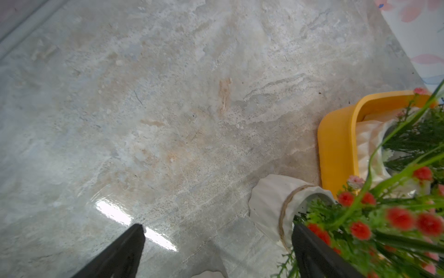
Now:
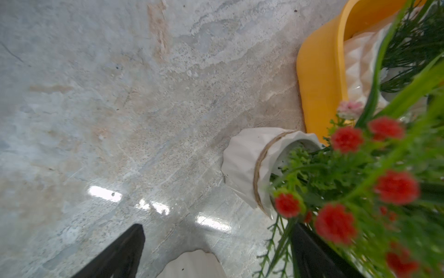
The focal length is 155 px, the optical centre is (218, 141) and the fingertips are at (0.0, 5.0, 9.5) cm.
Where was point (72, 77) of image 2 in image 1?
[166, 118]
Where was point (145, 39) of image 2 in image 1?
[214, 100]
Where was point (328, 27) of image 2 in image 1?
[345, 111]
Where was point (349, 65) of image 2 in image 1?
[360, 142]
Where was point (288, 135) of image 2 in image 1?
[309, 188]
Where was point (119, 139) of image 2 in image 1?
[182, 164]
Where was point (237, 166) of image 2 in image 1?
[265, 203]
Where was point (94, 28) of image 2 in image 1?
[186, 90]
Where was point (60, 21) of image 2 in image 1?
[168, 84]
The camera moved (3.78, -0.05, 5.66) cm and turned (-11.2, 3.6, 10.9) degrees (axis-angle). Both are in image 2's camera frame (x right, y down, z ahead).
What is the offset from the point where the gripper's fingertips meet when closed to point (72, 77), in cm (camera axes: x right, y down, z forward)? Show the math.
Match in image 1: (166, 118)
Lens distortion: small
Corrected for the turn = (166, 118) rotated by (11.2, -3.6, -10.9) degrees = (146, 97)
Shift in x = 146 − 72 = 74 px
Pixels from centre = 146 − 218 = -72 px
Depth = (focal length × move right − pixels from centre × move ahead) ÷ shift = (155 × 3.78 − (-72) × 5.66) ÷ 74 = (585.9 − (-407.52)) ÷ 74 = 993.42 ÷ 74 = 13.4 cm
Right of the camera ≈ -12.7 cm
Down from the camera ≈ -5.2 cm
Offset = (right, down, depth) − fingertips = (-12.7, -5.2, 13.4) − (0.0, 5.0, 9.5) = (-12.7, -10.2, 3.9) cm
Between the fingers? no
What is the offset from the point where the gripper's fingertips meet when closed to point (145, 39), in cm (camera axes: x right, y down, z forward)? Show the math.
Match in image 1: (214, 100)
Lens distortion: small
Corrected for the turn = (214, 100) rotated by (11.2, -3.6, -10.9) degrees = (192, 68)
Shift in x = 192 − 145 = 47 px
Pixels from centre = 192 − 218 = -26 px
Depth = (focal length × move right − pixels from centre × move ahead) ÷ shift = (155 × 3.78 − (-26) × 5.66) ÷ 47 = (585.9 − (-147.16)) ÷ 47 = 733.06 ÷ 47 = 15.6 cm
Right of the camera ≈ -7.4 cm
Down from the camera ≈ -9.6 cm
Offset = (right, down, depth) − fingertips = (-7.4, -9.6, 15.6) − (0.0, 5.0, 9.5) = (-7.4, -14.6, 6.1) cm
Between the fingers? no
